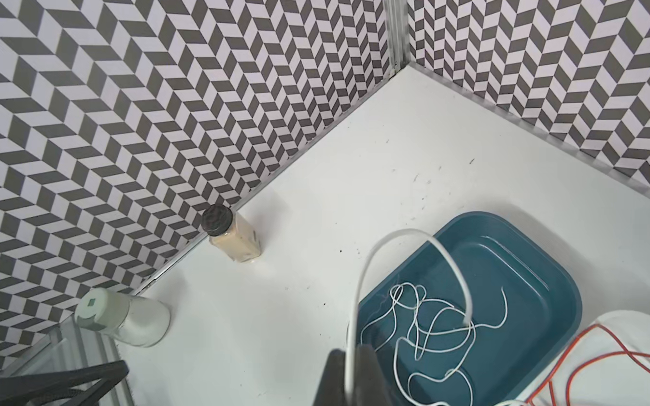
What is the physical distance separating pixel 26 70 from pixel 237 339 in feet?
1.325

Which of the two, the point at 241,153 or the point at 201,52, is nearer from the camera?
the point at 201,52

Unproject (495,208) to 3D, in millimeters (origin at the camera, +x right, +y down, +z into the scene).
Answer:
(258, 6, 485)

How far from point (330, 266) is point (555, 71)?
0.425m

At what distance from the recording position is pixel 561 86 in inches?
17.90

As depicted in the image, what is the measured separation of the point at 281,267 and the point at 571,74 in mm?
500

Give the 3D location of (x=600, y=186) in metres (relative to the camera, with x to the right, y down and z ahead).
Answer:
(0.398, -0.024, 0.457)

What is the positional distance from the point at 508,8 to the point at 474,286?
0.376 m

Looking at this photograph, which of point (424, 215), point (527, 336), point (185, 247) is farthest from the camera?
point (185, 247)

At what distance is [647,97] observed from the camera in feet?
1.237

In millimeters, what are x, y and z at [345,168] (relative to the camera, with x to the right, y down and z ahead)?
(41, -60, 599)

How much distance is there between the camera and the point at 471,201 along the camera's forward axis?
50.0cm

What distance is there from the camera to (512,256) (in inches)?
16.98

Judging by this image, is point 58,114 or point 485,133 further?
point 485,133

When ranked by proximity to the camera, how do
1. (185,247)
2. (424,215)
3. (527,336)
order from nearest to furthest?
(527,336), (424,215), (185,247)

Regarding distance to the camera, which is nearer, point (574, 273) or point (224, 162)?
point (574, 273)

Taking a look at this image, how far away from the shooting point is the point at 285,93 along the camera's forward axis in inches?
22.75

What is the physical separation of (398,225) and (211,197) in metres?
0.339

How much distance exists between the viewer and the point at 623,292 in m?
0.388

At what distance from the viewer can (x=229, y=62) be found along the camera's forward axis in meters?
0.488

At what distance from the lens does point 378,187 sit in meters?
0.558

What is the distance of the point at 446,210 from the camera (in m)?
0.503

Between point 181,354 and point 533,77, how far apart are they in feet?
2.192
